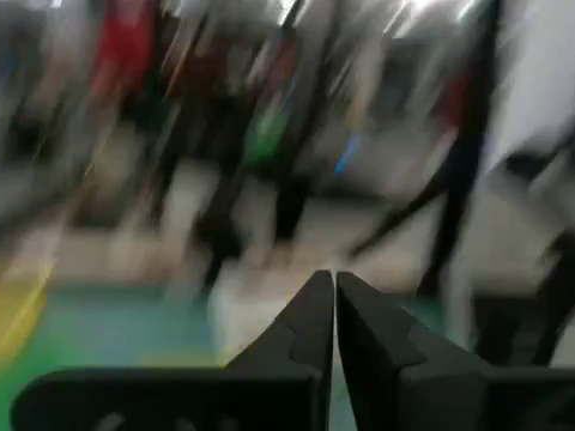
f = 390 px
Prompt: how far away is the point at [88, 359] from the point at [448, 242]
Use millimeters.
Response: It comes to 561 mm.

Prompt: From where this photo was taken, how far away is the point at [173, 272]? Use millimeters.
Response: Its depth is about 667 mm.

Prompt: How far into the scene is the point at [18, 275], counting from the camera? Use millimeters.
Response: I'd say 633 mm.

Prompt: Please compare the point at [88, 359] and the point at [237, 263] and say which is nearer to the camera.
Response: The point at [88, 359].

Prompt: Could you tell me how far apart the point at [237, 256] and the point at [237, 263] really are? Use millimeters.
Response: That's roughly 14 mm.

